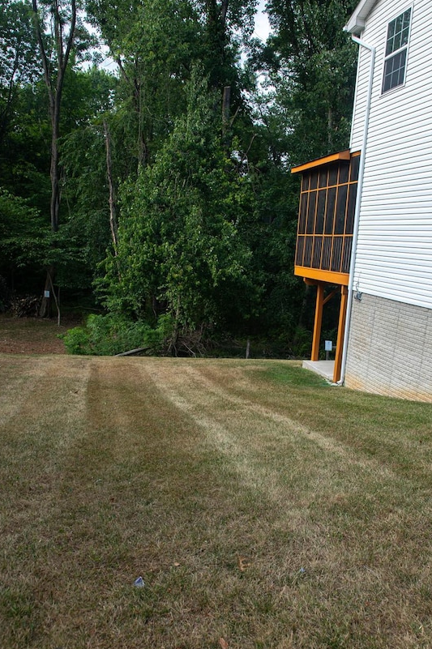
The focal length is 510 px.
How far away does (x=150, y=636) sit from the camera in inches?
112

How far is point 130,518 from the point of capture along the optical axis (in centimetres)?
416

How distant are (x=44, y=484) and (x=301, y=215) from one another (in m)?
12.5

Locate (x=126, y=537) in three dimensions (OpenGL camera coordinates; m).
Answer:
(-0.68, -1.63, -3.85)

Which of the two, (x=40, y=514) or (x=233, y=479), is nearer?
(x=40, y=514)

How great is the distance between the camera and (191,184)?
61.6 feet

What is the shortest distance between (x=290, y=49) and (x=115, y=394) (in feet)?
78.6

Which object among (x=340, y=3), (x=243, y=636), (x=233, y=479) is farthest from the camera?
(x=340, y=3)

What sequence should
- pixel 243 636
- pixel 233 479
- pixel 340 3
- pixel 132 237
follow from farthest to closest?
pixel 340 3 > pixel 132 237 > pixel 233 479 > pixel 243 636

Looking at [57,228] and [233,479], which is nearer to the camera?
[233,479]

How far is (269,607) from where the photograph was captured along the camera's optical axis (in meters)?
3.08

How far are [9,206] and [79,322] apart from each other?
6344 mm

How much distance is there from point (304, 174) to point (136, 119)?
10425 mm

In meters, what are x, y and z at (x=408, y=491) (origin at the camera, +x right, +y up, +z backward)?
(1.79, -1.55, -4.64)

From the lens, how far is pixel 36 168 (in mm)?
29830

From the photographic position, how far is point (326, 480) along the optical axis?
4.93m

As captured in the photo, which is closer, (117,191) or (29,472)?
(29,472)

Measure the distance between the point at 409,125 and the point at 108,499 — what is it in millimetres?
9039

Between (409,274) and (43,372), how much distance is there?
7955mm

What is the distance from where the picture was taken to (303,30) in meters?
24.5

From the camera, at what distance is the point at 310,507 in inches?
170

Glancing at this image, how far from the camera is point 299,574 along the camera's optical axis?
11.2 feet

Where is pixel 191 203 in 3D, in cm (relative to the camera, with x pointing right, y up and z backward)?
(-85, 425, -1830)
